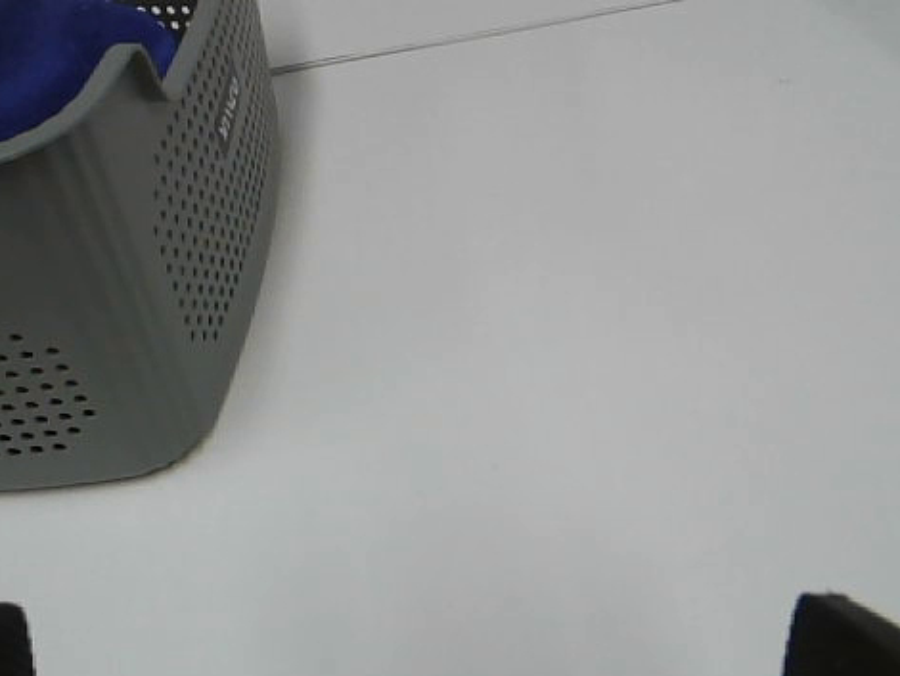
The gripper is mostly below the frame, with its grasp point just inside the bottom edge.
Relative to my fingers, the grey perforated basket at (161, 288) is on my left.
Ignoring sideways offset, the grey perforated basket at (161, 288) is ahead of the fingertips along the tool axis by 287 mm.
